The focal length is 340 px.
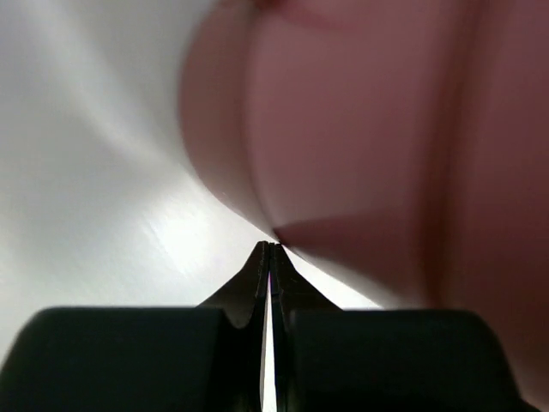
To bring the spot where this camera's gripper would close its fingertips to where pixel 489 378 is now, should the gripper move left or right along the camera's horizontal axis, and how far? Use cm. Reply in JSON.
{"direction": "right", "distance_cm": 2.1}

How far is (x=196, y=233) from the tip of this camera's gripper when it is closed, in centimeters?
7.9

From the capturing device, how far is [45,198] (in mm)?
162

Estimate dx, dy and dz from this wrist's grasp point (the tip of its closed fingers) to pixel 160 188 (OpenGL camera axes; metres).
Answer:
(-0.064, 0.031, -0.042)

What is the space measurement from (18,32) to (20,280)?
0.377 ft

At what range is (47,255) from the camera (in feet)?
0.554

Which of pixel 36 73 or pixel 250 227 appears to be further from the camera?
pixel 250 227

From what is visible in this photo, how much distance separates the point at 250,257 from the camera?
0.124 meters

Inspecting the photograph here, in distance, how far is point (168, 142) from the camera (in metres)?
0.186

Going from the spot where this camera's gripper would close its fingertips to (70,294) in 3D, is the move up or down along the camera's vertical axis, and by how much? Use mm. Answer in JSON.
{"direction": "down", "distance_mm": 27}

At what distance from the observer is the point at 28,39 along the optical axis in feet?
0.467

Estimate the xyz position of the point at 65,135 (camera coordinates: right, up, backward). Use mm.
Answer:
(-101, 35, -159)

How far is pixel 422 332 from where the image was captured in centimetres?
3.2

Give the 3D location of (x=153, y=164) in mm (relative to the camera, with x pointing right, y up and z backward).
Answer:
(-68, 25, -185)

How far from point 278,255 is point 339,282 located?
195 mm

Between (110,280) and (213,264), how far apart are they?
0.063 m

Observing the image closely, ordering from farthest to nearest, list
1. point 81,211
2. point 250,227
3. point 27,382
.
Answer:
point 250,227, point 81,211, point 27,382

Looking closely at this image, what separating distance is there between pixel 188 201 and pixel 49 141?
0.250 ft

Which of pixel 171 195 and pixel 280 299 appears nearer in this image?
pixel 280 299

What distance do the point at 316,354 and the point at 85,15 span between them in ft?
0.593

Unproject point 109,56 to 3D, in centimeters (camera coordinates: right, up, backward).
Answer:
(-8.0, 7.4, -16.0)

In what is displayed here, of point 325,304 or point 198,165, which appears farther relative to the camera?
point 198,165

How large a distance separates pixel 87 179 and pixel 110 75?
5.3cm

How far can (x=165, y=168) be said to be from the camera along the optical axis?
189 mm

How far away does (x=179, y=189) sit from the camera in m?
0.197

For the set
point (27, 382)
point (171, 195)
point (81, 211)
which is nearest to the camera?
point (27, 382)

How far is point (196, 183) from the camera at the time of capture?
202mm
